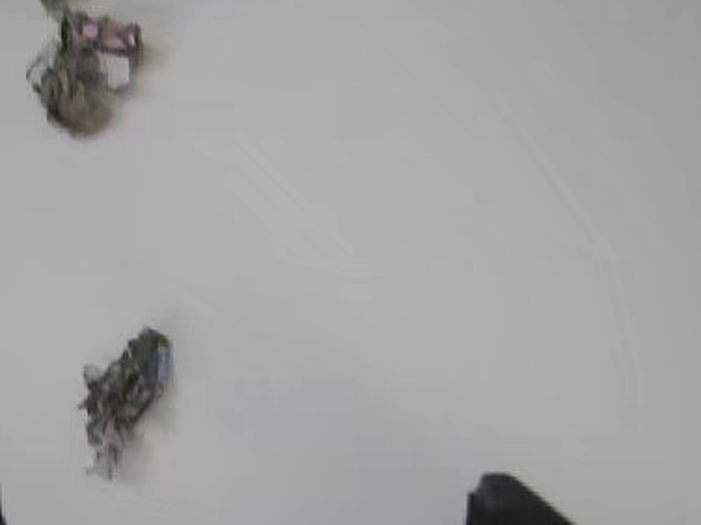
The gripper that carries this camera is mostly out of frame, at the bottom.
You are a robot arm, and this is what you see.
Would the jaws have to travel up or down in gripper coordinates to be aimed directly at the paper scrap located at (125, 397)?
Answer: Down.
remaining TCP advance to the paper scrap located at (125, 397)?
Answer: 178 mm.
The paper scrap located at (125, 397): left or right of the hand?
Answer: Left.
